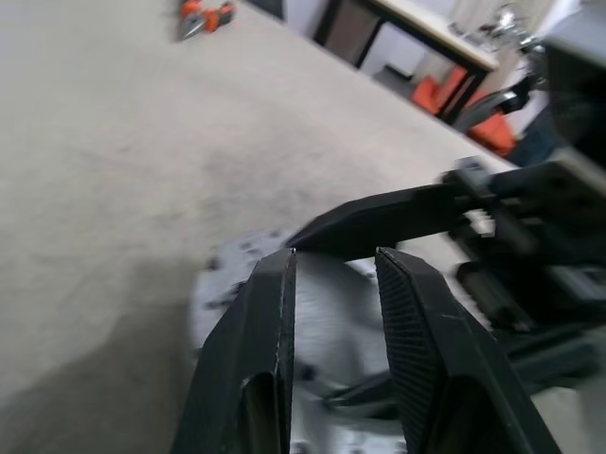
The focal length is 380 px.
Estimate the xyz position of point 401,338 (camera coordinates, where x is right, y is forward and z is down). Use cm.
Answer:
(2.1, 7.7, 2.3)

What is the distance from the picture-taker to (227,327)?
0.067 m

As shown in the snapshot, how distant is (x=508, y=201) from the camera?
0.417ft

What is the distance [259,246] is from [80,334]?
0.065m

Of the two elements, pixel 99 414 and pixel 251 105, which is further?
pixel 251 105

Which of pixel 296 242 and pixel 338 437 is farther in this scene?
pixel 296 242

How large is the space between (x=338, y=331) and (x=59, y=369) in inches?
3.26

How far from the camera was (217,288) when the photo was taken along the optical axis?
12.3 centimetres

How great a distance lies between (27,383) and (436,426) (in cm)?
10.7

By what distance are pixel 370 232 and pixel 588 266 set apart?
0.070 meters

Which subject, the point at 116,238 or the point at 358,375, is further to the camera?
the point at 116,238

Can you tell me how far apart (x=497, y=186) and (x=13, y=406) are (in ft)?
0.531

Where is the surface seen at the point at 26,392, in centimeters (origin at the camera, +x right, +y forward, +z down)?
(-7.5, 10.0, 4.5)

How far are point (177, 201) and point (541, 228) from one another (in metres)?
0.150

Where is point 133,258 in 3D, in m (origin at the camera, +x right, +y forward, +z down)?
(-0.067, 0.146, 0.012)

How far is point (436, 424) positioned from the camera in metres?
0.061

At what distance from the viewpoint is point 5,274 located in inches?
4.74

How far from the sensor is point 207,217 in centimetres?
18.1

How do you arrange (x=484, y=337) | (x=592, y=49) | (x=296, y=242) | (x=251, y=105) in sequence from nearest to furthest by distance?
(x=484, y=337), (x=592, y=49), (x=296, y=242), (x=251, y=105)

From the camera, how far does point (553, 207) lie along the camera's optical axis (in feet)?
0.386

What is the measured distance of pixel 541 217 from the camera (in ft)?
0.389

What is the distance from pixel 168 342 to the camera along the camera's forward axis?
12.7cm

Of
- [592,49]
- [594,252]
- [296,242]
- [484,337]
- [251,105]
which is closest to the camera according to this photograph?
[484,337]
